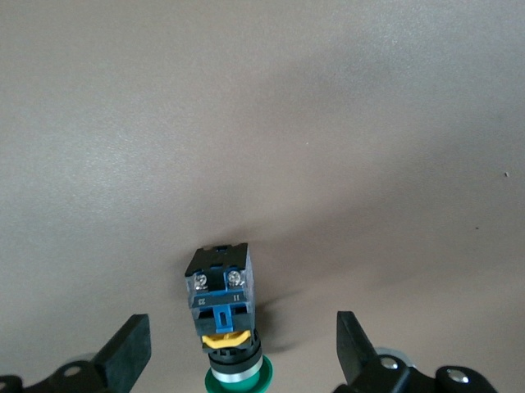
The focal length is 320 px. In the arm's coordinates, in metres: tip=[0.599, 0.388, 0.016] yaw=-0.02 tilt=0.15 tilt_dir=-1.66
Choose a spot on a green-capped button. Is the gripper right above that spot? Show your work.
Green-capped button: at (224, 307)
Where the gripper would land: (245, 320)
Error right in the image ≈ -0.007 m
Error up in the image ≈ 0.017 m
Image right, in the arm's axes = (cos(yaw), sin(yaw)) = (cos(-0.02), sin(-0.02)) = (1.000, -0.020)
Image up, in the arm's axes = (-sin(yaw), cos(yaw)) = (0.020, 1.000)
Move = error right * image right + error up * image up = -0.007 * (1.000, -0.020) + 0.017 * (0.020, 1.000) = (-0.007, 0.017) m
Goal = tip + move = (0.599, 0.388) + (-0.007, 0.017) = (0.592, 0.405) m
Length of the move = sqrt((-0.007)^2 + 0.017^2) = 0.018 m
Lined up (within 0.02 m)? 0.018 < 0.02, so yes
